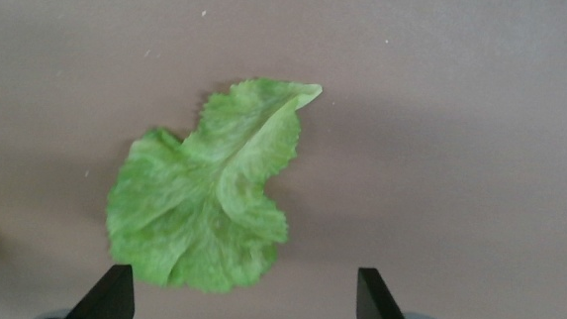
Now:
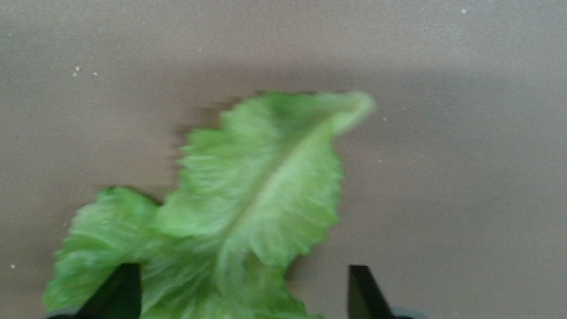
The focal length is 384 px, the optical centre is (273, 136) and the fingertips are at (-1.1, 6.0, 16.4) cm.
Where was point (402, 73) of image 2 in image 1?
[345, 75]
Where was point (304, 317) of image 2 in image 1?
[269, 219]
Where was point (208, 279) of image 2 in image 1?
[208, 196]
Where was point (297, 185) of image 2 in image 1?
[273, 135]
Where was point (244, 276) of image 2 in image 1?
[234, 191]
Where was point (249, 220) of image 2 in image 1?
[241, 155]
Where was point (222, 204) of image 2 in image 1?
[223, 143]
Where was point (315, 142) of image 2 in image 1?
[286, 109]
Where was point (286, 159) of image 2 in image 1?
[267, 120]
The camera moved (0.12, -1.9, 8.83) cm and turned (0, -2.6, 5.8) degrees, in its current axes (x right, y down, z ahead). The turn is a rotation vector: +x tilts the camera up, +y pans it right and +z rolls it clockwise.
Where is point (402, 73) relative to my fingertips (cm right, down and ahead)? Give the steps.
In image 1: (345, 75)
Lens distortion: small
Without the rotation = (345, 75) rotated by (0, 2.6, -5.8) degrees = (357, 67)
Disparity in x = 357 - 402 = -45 px
Pixels from centre = 357 - 273 = 84 px
Depth = (focal length * move right - pixels from centre * move ahead) / disparity = (384 * 0.12 - 84 * 8.83) / (-45) = (46.08 - 741.72) / (-45) = -695.64 / (-45) = 15.5 cm
Right of the camera = (x - centre x) * depth / focal length = (402 - 273) * 15.5 / 384 = 5.2 cm
Down from the camera = (y - centre y) * depth / focal length = (73 - 136) * 15.5 / 384 = -2.5 cm
From the fingertips = (right, down, depth) - fingertips = (5.2, -2.5, 15.5) - (-1.1, 6.0, 16.4) = (6.3, -8.5, -0.9) cm
Between the fingers? no
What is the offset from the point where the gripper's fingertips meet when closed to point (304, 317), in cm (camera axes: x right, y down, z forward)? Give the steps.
In image 1: (269, 219)
Lens distortion: small
Without the rotation = (269, 219) rotated by (0, 2.6, -5.8) degrees = (295, 218)
Disparity in y = 218 - 317 = -99 px
Pixels from centre = 218 - 136 = 82 px
Depth = (focal length * move down - pixels from centre * move ahead) / disparity = (384 * (-1.9) - 82 * 8.83) / (-99) = (-729.6 - 724.06) / (-99) = -1453.66 / (-99) = 14.7 cm
Right of the camera = (x - centre x) * depth / focal length = (304 - 273) * 14.7 / 384 = 1.2 cm
Down from the camera = (y - centre y) * depth / focal length = (317 - 136) * 14.7 / 384 = 6.9 cm
From the fingertips = (right, down, depth) - fingertips = (1.2, 6.9, 14.7) - (-1.1, 6.0, 16.4) = (2.3, 0.9, -1.7) cm
Between the fingers? maybe
